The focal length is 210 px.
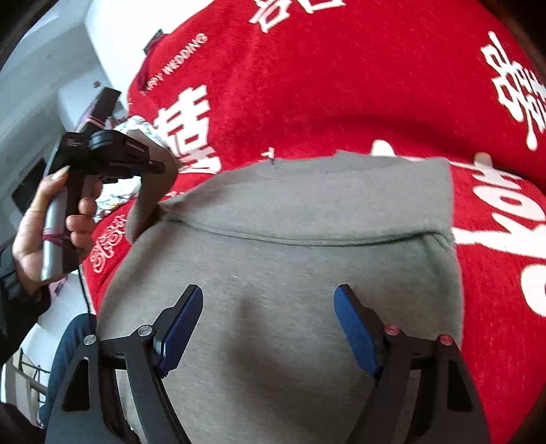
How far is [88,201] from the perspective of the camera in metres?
0.15

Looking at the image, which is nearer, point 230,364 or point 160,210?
point 230,364

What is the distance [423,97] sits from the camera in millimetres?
187

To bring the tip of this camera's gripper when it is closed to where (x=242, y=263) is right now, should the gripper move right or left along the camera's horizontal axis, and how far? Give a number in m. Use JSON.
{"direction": "left", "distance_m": 0.023}

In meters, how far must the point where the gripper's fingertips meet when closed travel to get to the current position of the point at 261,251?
0.06

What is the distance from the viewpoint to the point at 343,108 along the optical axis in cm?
28.4

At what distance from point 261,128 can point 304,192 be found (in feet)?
0.86

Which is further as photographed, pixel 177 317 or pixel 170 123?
pixel 170 123

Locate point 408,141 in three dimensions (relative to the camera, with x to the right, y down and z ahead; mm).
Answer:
(226, -149, 259)

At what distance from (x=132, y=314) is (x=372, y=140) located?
42.7cm

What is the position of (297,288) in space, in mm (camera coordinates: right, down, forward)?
(21, 39, 143)

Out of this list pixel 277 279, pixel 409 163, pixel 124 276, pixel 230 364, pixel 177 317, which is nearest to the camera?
pixel 177 317

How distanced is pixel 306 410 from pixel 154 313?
0.534 ft

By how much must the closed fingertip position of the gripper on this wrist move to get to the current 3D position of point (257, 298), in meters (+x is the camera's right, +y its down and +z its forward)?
(-0.009, 0.011, 0.020)

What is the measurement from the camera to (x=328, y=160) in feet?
1.02

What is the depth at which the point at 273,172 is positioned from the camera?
33.9cm

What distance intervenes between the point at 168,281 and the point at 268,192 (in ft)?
0.51

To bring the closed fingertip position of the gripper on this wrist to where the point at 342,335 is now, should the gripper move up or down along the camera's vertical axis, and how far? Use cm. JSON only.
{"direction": "down", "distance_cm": 2.3}

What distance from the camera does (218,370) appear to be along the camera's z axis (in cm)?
11.6

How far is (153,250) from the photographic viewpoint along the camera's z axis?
0.26 meters

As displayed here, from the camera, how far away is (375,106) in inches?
9.66

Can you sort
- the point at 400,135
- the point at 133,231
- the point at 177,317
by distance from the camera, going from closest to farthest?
1. the point at 177,317
2. the point at 400,135
3. the point at 133,231

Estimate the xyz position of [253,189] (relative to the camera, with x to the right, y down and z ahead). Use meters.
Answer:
(-0.019, -0.058, 0.276)

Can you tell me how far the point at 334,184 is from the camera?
0.755 feet

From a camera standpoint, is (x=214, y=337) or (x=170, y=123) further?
(x=170, y=123)

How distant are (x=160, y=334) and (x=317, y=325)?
0.291 feet

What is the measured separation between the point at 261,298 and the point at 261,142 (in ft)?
1.30
